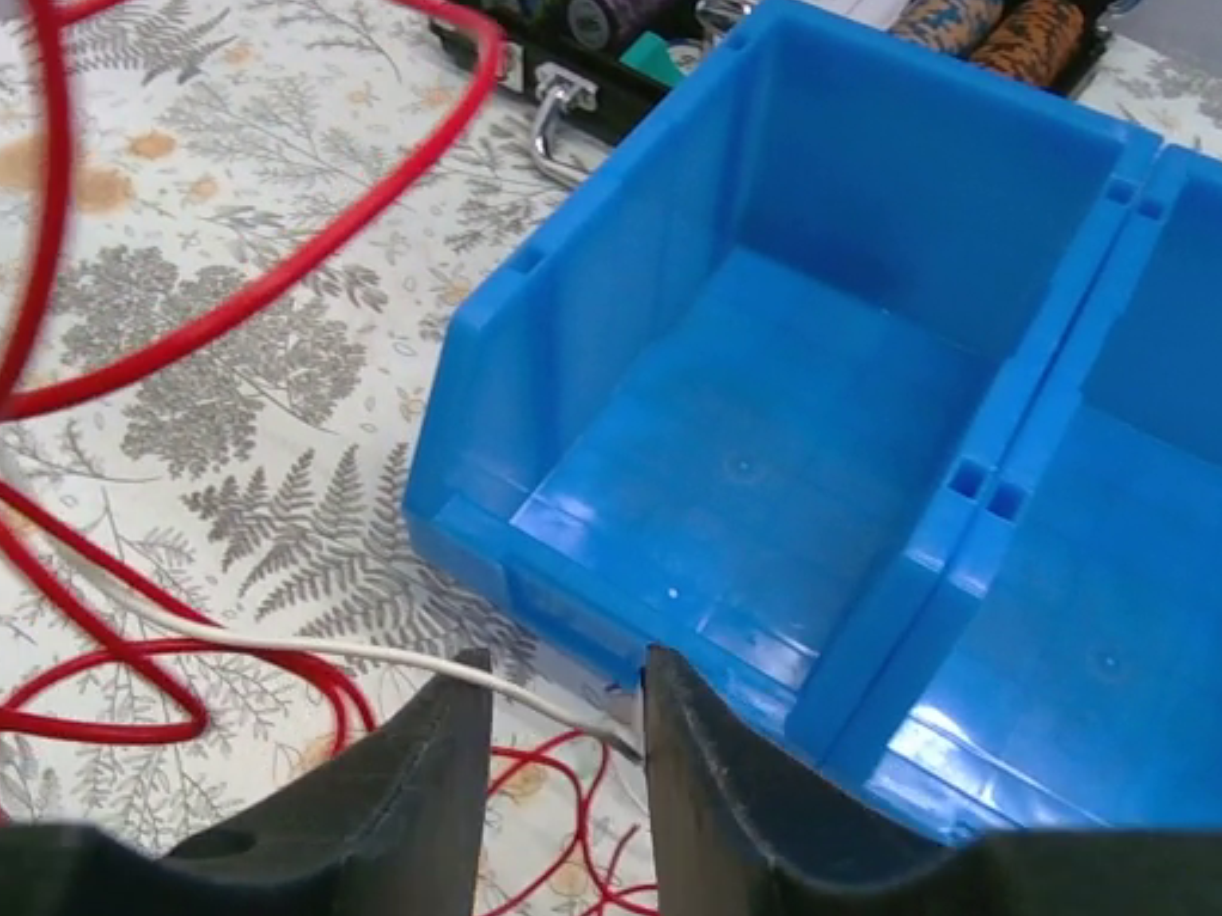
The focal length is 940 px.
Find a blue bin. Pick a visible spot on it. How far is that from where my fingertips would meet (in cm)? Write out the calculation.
Where the fingertips would meet: at (566, 672), depth ≈ 14.9 cm
Blue bin: at (730, 402), depth ≈ 39.4 cm
Ahead = object depth − fingertip depth = 39.4 − 14.9 = 24.5 cm
Right of the fingertips ≈ 6.7 cm
Down from the fingertips ≈ -8.1 cm
Total distance = √(ahead² + right² + down²) = √(24.5² + 6.7² + (-8.1)²) = 26.7 cm
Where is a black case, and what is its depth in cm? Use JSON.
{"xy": [618, 104], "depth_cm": 44.8}
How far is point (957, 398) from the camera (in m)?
0.40
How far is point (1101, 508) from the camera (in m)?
0.37
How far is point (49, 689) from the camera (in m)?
0.33
